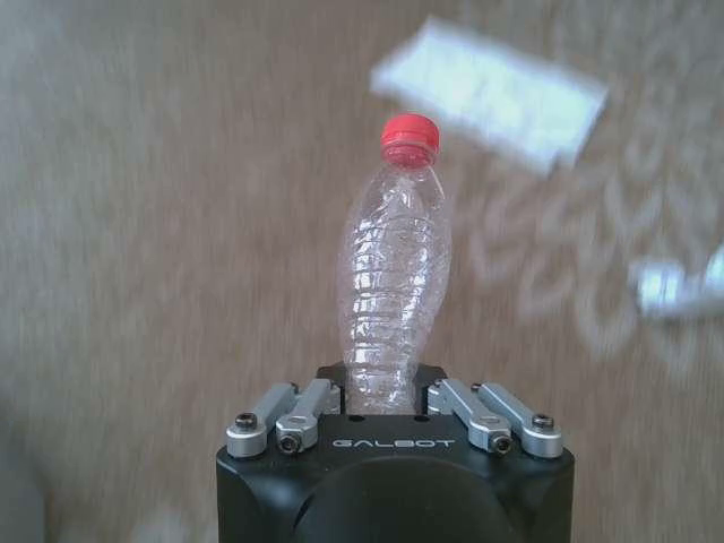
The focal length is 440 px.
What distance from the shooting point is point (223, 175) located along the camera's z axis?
367 millimetres

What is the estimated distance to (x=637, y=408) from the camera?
270 millimetres

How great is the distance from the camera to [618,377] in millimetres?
280

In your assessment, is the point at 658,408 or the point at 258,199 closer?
the point at 658,408

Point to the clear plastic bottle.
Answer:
[395,284]

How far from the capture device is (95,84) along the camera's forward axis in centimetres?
42.8

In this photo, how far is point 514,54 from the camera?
1.402 feet

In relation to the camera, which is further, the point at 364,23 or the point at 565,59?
the point at 364,23

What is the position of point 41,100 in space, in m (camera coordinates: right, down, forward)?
(-0.301, -0.167, 0.420)

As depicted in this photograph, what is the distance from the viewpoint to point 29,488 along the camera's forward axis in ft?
0.82

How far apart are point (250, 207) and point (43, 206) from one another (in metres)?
0.17

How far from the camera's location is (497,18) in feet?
1.50

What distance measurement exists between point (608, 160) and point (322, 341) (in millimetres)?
278

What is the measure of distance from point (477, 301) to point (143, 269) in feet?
0.80

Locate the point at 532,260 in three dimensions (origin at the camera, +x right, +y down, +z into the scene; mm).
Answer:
(128, -10, 321)

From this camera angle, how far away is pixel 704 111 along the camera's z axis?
0.39 metres

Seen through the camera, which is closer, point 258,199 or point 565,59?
point 258,199

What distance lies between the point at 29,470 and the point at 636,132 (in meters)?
0.51
